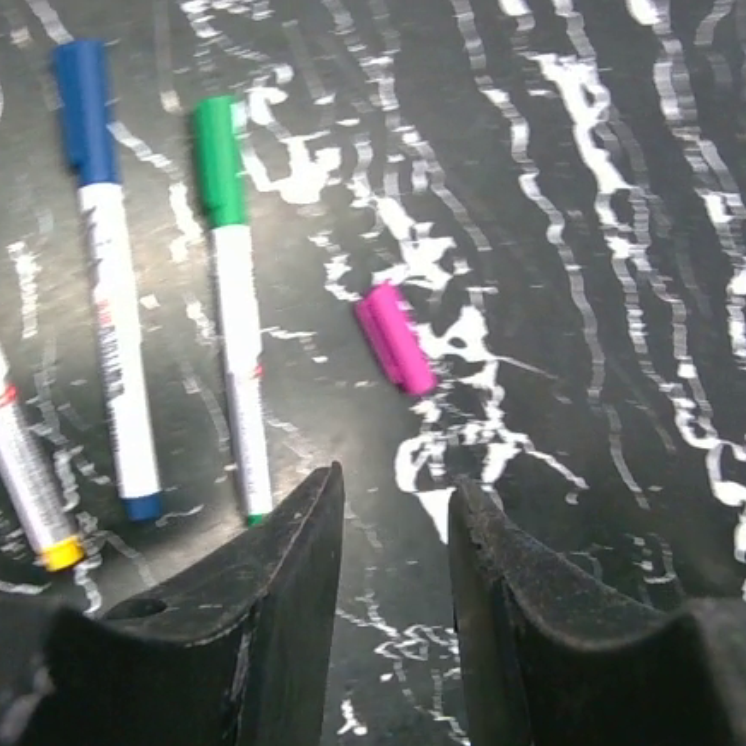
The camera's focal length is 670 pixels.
If a sheet were pulled sideways across the picture so it covered the green cap at pixel (216, 139) before the purple cap at pixel (387, 327), which side would it come from, left or right? Left
If the image were wrongly displayed as its mirror image, which way would one look from the purple cap at pixel (387, 327) to find the green cap at pixel (216, 139), right or left? Right
